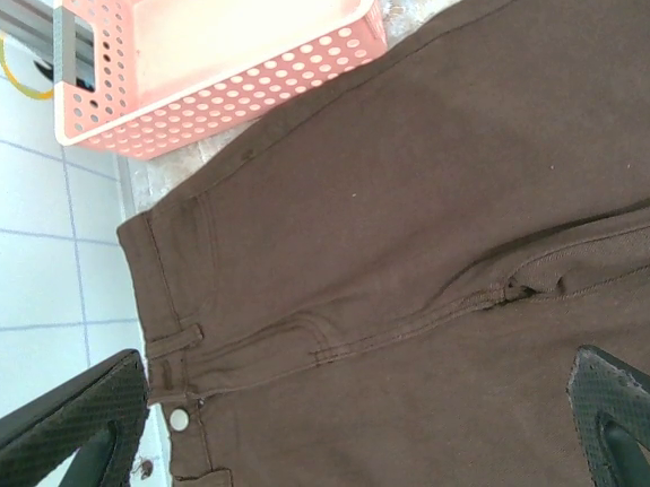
Which way must you shift to be aligned with the basket at (211, 34): left or right?

left

What is the forward (approach-axis) distance from the jaw tips to the basket at (211, 34)?

40.3 cm

Ignoring left-right and up-down, how far ahead of the fingers along the approach axis is the brown cloth at (372, 288)?

20.7 cm

Left or right: which way must the jaws travel to line up with the brown cloth at (372, 288)?

right

